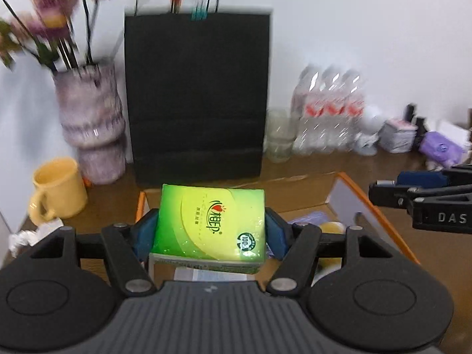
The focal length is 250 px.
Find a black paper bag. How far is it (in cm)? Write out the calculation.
Pixel: (197, 77)
Opposite edges: (127, 99), (266, 98)
Apparent span = √((266 - 127)² + (99 - 98)²) = 139 px
True span ≈ 24.4 cm
Distance from the camera = focal length × true span / apparent span = 250 × 24.4 / 139 = 43.9 cm
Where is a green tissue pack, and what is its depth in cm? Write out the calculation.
Pixel: (208, 228)
Opposite edges: (157, 226), (264, 232)
Apparent span = √((264 - 157)² + (232 - 226)²) = 107 px
True span ≈ 5.8 cm
Distance from the camera = focal length × true span / apparent span = 250 × 5.8 / 107 = 13.6 cm
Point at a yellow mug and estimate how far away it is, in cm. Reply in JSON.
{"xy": [60, 191], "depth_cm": 35.9}
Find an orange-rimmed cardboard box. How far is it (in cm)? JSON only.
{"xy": [333, 194], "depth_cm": 39.4}
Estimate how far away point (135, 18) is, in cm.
34.9
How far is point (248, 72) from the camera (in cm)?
40.9
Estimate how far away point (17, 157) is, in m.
0.527
